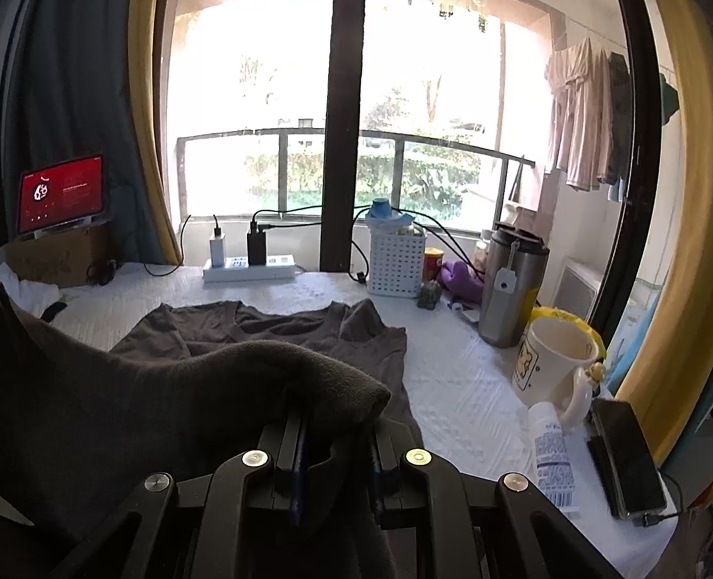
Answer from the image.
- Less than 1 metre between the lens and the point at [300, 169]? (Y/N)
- N
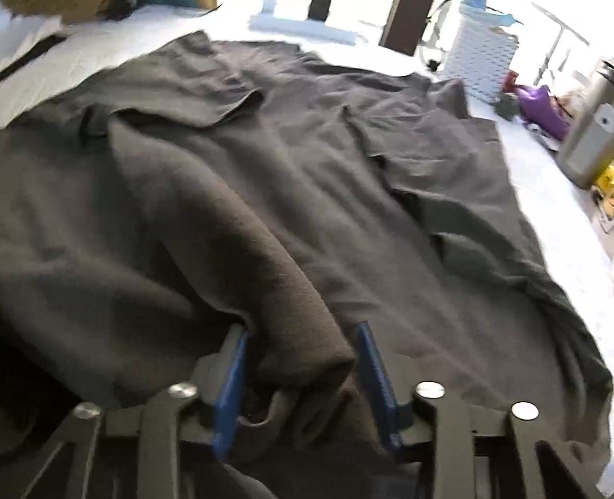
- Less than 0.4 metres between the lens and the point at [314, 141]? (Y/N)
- Y
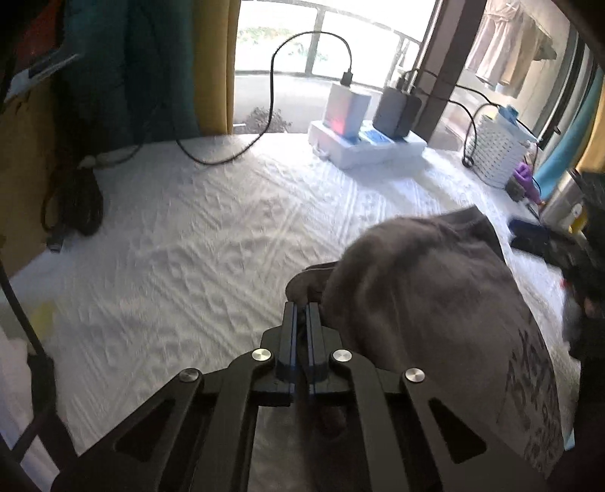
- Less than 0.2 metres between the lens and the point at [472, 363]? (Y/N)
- Y
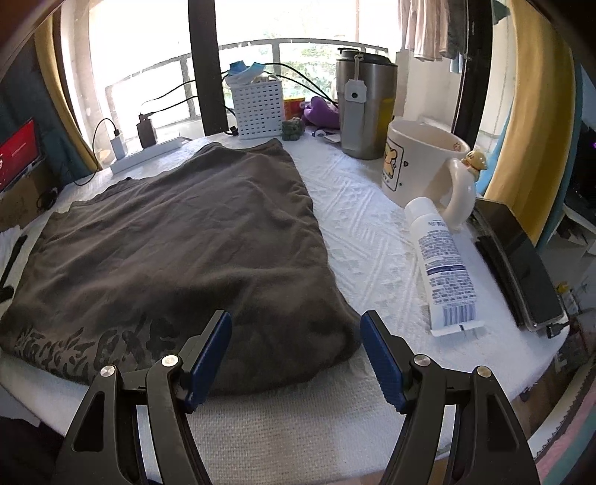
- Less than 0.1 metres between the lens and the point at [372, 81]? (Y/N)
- N
